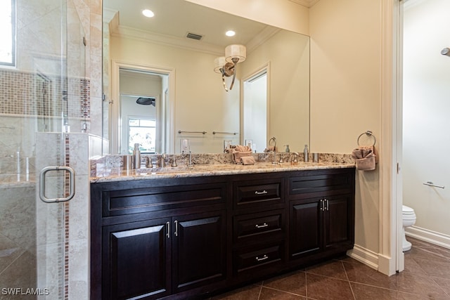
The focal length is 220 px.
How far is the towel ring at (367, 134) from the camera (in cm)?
199.2
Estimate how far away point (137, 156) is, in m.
1.77
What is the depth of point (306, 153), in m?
2.56
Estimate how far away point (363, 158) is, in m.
1.94
